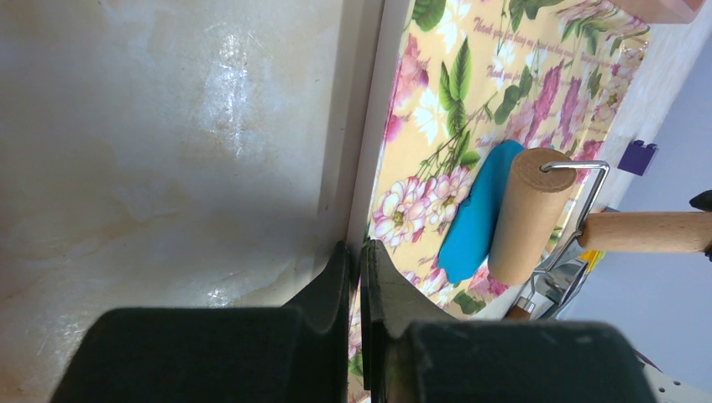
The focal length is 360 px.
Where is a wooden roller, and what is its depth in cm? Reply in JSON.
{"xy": [666, 232], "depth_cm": 19.9}
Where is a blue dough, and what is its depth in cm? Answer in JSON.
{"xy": [468, 239], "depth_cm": 22.2}
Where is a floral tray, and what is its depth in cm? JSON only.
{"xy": [515, 70], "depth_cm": 18.3}
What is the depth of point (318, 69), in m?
0.11
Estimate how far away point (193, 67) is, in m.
0.09
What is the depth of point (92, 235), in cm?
8.5
